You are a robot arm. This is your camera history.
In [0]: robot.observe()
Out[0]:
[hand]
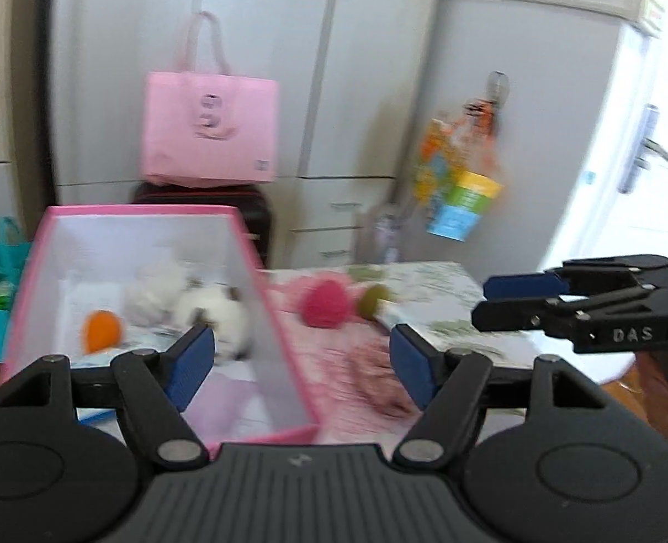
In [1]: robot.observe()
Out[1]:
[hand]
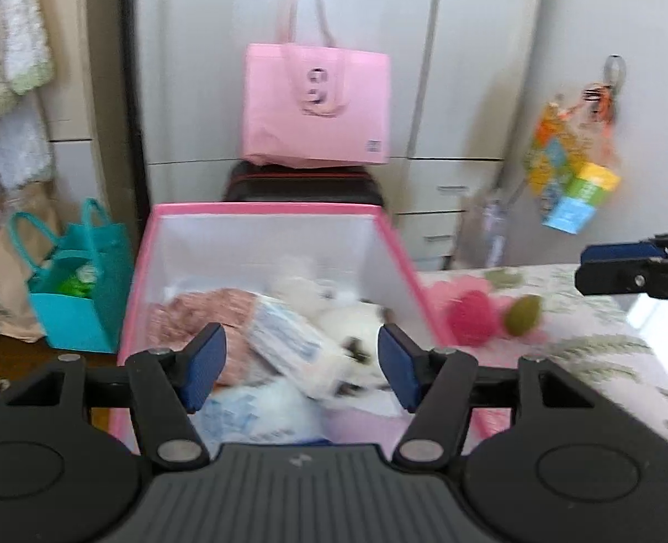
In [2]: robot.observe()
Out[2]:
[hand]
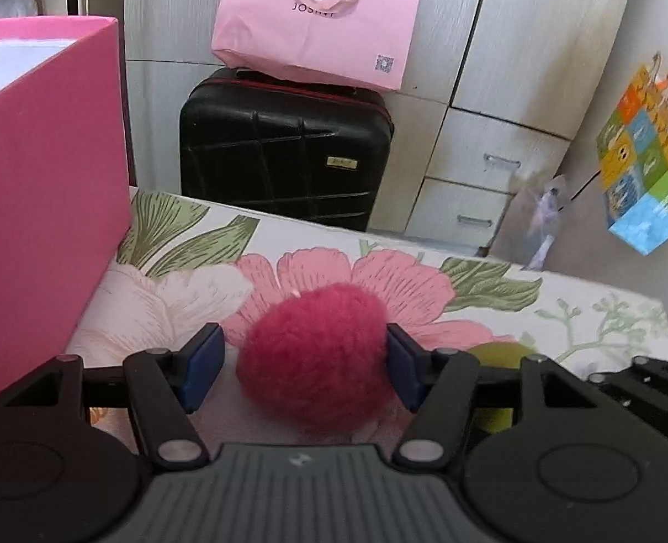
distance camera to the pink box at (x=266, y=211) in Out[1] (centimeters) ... 35.9
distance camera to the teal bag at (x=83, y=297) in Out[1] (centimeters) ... 74.0
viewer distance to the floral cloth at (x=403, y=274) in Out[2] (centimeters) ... 21.8
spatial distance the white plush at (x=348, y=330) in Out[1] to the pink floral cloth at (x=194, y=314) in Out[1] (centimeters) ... 12.0
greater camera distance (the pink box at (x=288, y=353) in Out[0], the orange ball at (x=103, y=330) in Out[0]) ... orange ball
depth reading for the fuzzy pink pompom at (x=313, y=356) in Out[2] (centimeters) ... 13.3
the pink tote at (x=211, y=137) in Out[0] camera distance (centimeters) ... 88.1
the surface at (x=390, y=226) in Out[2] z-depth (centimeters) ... 104.4
